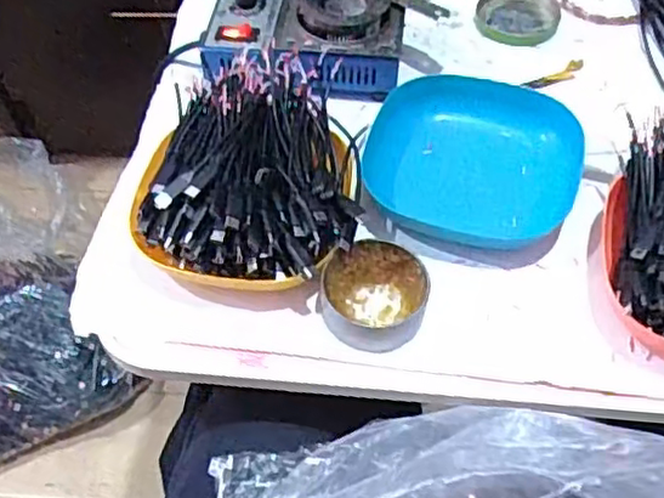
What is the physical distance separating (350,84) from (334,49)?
0.092ft

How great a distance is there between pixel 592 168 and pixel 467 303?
0.14 meters

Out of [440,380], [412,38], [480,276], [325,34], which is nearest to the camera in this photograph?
[440,380]

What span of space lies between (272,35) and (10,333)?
1.968 ft

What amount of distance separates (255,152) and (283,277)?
81 millimetres

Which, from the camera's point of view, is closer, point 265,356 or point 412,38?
point 265,356

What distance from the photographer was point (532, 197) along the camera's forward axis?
19.59 inches

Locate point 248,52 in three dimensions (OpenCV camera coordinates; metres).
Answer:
(-0.060, -0.140, 0.523)

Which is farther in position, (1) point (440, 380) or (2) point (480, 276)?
(2) point (480, 276)

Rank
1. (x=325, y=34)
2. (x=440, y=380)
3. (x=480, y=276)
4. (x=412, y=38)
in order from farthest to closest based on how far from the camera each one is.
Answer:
1. (x=412, y=38)
2. (x=325, y=34)
3. (x=480, y=276)
4. (x=440, y=380)

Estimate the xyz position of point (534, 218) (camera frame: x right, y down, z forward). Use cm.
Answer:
(13.2, -2.0, 49.0)

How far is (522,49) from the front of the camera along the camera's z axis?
60.2 centimetres

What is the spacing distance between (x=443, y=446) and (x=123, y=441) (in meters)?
0.70

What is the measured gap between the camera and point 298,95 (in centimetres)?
50.4

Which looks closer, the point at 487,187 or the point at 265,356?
the point at 265,356

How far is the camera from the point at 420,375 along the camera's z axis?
17.06 inches

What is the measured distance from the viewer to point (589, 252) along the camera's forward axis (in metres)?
0.48

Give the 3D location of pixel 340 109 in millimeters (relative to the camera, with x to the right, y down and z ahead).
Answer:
(6, -104, 553)

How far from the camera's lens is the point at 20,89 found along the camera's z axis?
111.3cm

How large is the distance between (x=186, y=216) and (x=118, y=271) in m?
0.07

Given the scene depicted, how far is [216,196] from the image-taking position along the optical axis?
16.84 inches

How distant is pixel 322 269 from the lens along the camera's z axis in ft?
1.45

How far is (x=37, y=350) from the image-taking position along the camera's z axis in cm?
93.3
